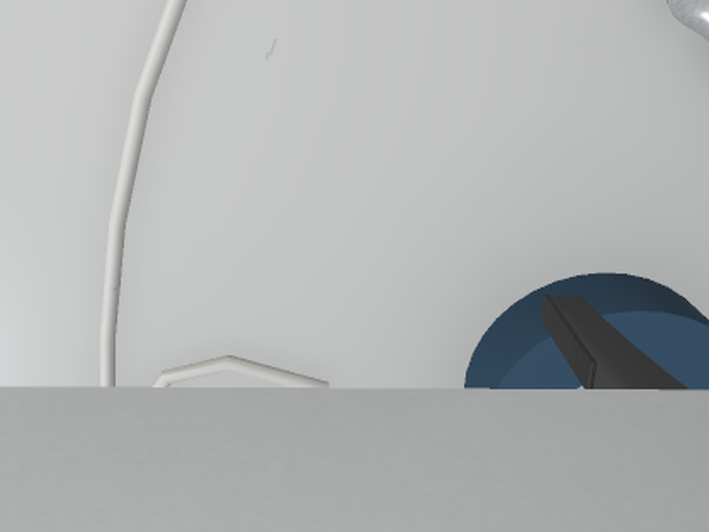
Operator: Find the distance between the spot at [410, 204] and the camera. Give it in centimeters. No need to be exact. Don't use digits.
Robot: sixteen centimetres
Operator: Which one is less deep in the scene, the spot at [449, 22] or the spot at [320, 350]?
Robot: the spot at [449, 22]
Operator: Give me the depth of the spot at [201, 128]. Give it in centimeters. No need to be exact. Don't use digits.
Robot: fifteen centimetres
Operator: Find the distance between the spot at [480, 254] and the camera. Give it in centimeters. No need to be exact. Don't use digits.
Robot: seventeen centimetres
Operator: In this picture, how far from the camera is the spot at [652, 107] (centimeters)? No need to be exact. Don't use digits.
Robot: fifteen centimetres
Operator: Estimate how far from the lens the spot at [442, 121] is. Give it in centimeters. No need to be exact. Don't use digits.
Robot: fifteen centimetres
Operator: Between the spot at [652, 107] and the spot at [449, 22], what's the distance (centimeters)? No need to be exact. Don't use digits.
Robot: five centimetres
